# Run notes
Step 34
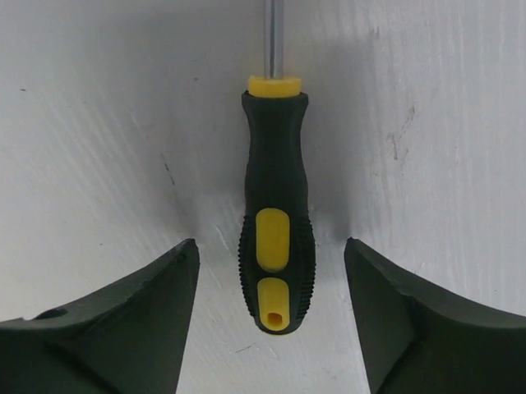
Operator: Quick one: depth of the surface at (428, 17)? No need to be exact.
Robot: 108 millimetres
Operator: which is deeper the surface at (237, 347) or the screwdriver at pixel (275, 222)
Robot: the surface at (237, 347)
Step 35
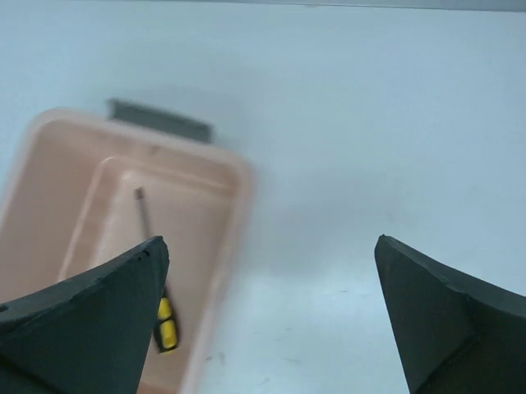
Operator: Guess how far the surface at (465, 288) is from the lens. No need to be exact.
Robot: 86 millimetres
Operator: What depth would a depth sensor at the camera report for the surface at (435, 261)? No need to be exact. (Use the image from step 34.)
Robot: 157 millimetres
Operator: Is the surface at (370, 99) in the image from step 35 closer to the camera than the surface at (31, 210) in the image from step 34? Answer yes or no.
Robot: no
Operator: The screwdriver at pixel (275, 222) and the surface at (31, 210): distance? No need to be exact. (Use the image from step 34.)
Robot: 105 millimetres
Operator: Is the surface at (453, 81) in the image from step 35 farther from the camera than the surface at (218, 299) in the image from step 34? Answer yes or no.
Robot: yes
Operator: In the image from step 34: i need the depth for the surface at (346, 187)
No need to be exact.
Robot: 139 millimetres
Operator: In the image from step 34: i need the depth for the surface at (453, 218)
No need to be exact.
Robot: 145 millimetres
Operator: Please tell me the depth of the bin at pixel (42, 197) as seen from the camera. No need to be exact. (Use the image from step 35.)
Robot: 355 millimetres
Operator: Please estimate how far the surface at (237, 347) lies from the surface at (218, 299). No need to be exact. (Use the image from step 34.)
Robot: 37 millimetres
